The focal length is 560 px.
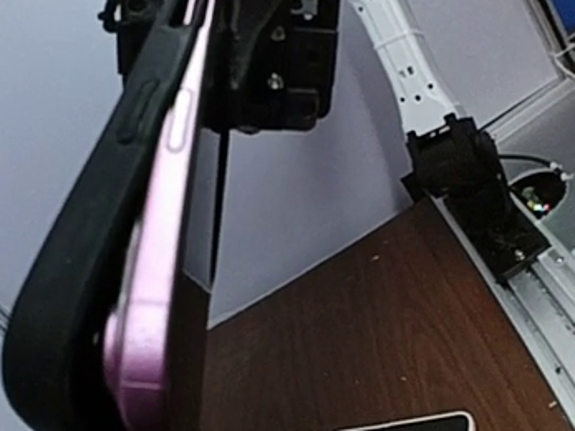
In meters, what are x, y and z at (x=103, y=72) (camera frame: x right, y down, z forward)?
(-0.259, -0.203, 0.743)

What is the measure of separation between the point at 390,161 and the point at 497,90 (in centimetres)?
19.9

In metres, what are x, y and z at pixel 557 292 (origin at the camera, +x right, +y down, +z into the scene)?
(0.261, 0.075, 0.495)

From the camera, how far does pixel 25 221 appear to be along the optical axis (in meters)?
0.84

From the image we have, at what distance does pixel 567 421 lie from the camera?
1.279 ft

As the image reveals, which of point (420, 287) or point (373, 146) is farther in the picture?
point (373, 146)

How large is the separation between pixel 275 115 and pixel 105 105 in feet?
1.95

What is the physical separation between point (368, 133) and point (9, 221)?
0.59 m

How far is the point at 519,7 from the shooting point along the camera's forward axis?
732mm

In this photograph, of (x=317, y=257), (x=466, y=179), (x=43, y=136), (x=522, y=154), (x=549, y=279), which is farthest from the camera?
(x=317, y=257)

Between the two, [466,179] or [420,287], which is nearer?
[466,179]

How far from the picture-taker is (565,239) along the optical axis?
542mm

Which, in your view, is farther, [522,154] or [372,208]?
[372,208]

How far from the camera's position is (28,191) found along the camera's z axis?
81.8 cm

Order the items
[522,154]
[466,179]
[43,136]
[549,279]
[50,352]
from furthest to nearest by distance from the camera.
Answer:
1. [43,136]
2. [522,154]
3. [466,179]
4. [549,279]
5. [50,352]

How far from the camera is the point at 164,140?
0.323 ft

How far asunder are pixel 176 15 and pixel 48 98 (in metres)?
0.72

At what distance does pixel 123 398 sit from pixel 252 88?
17.5 centimetres

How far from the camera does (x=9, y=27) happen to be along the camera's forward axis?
70.4 cm

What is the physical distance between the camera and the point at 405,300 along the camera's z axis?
2.094 ft

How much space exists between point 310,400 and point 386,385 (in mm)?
94

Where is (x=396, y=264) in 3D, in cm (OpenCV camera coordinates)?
(13.9, 6.2, 70.2)

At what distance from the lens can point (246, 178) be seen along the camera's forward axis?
0.82 metres
